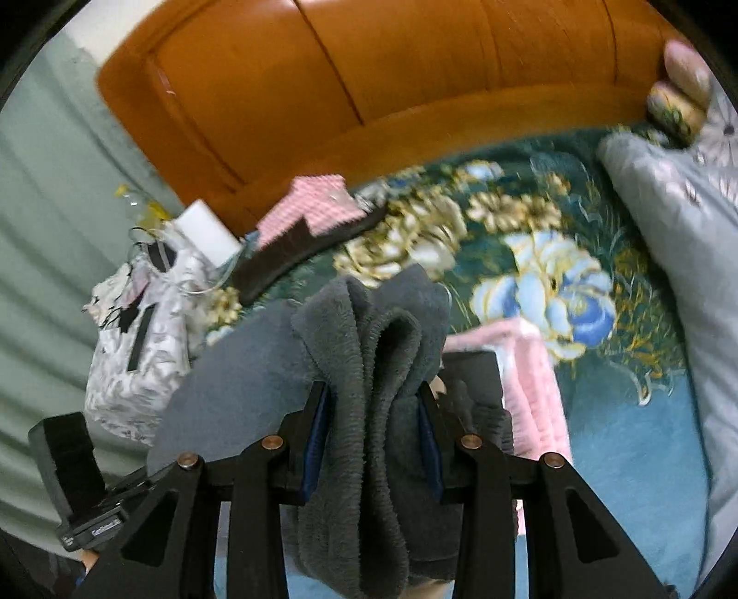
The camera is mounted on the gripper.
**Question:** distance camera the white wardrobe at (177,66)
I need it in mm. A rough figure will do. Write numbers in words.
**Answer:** can't see any white wardrobe

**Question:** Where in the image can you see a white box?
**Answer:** (203,231)

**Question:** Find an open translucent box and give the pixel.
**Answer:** no open translucent box in this image

